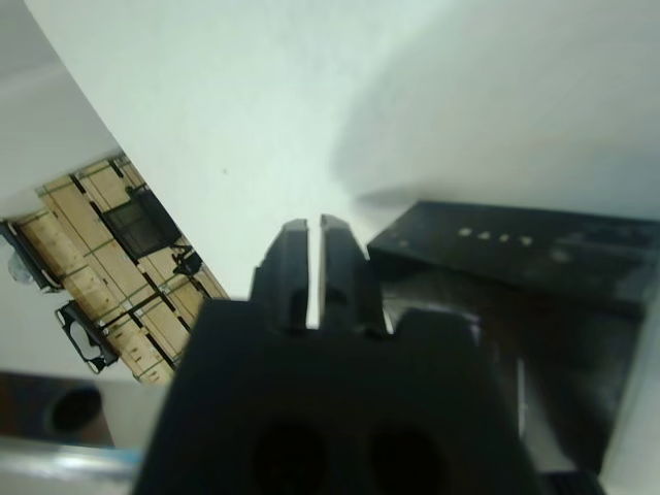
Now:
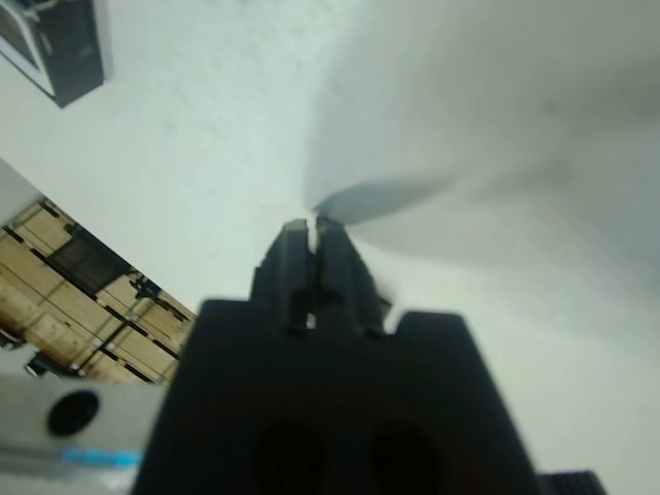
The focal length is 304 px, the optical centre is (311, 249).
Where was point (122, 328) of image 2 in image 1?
[153, 297]
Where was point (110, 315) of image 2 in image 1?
[146, 282]
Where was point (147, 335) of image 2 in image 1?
[174, 310]
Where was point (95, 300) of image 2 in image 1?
[136, 265]
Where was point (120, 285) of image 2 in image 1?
[162, 255]
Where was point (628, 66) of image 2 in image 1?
out of view
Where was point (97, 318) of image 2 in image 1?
[133, 282]
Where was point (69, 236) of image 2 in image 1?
[128, 198]
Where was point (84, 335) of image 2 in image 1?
[117, 296]
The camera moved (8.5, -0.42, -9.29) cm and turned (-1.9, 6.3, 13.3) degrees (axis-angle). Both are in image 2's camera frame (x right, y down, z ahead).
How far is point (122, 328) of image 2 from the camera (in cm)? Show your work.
Same point in image 1: (153, 297)
Lens distortion: small
Corrected for the turn = (153, 297) rotated by (1.9, -6.3, -13.3) degrees = (125, 331)
Shift in x = 125 - 122 = 3 px, too small to triangulate
Estimated depth ≈ 238.7 cm
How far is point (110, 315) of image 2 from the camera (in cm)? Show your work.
Same point in image 1: (146, 282)
Lens distortion: small
Corrected for the turn = (146, 282) rotated by (1.9, -6.3, -13.3) degrees = (113, 317)
Shift in x = 113 - 110 = 3 px, too small to triangulate
Estimated depth ≈ 220.4 cm
